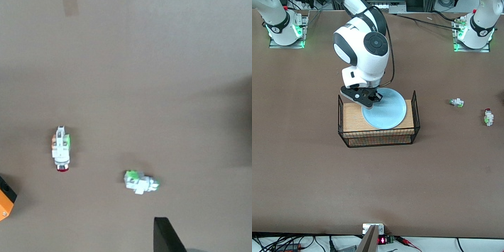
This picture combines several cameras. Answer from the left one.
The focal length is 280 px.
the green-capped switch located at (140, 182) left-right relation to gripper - Right
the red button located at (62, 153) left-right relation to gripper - Left
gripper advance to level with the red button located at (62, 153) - 33.0 centimeters
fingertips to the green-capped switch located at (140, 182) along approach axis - 34.3 centimeters
